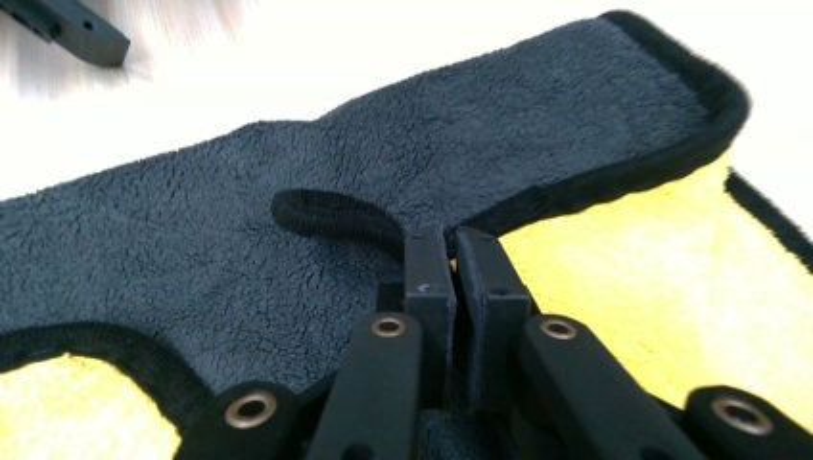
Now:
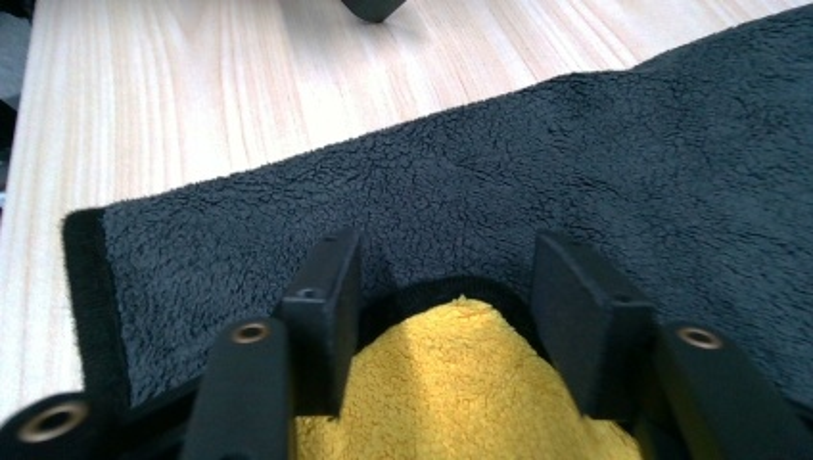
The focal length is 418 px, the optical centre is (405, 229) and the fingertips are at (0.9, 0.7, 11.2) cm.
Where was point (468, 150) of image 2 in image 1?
[142, 201]
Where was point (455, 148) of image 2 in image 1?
[128, 200]
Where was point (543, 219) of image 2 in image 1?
[203, 264]
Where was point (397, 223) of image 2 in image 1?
[57, 278]
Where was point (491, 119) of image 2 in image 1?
[173, 169]
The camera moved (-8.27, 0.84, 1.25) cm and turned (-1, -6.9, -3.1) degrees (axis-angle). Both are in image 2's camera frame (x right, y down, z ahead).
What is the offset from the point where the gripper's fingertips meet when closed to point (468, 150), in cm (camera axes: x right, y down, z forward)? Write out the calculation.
In image 1: (142, 201)
Lens distortion: small
Without the rotation = (142, 201) rotated by (1, 6.9, 3.1) degrees = (209, 184)
Shift in x = 209 - 468 = -259 px
Pixels from centre = 209 - 405 = -196 px
Depth = (focal length * move right - pixels from centre * move ahead) / shift = (418 * (-8.27) - (-196) * 1.25) / (-259) = (-3456.86 - (-245)) / (-259) = -3211.86 / (-259) = 12.4 cm
Right of the camera = (x - centre x) * depth / focal length = (468 - 405) * 12.4 / 418 = 1.9 cm
Down from the camera = (y - centre y) * depth / focal length = (150 - 229) * 12.4 / 418 = -2.3 cm
From the fingertips = (right, down, depth) - fingertips = (1.9, -2.3, 12.4) - (0.9, 0.7, 11.2) = (1.0, -3.0, 1.2) cm
Would closing now pinch that exact spot? no
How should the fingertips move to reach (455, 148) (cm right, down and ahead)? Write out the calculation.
In image 1: (128, 200)
Lens distortion: small
Without the rotation = (128, 200) rotated by (1, 6.9, 3.1) degrees = (197, 182)
Shift in x = 197 - 455 = -258 px
Pixels from centre = 197 - 405 = -208 px
Depth = (focal length * move right - pixels from centre * move ahead) / shift = (418 * (-8.27) - (-208) * 1.25) / (-258) = (-3456.86 - (-260)) / (-258) = -3196.86 / (-258) = 12.4 cm
Right of the camera = (x - centre x) * depth / focal length = (455 - 405) * 12.4 / 418 = 1.5 cm
Down from the camera = (y - centre y) * depth / focal length = (148 - 229) * 12.4 / 418 = -2.4 cm
From the fingertips = (right, down, depth) - fingertips = (1.5, -2.4, 12.4) - (0.9, 0.7, 11.2) = (0.6, -3.1, 1.2) cm
Would closing now pinch that exact spot? no
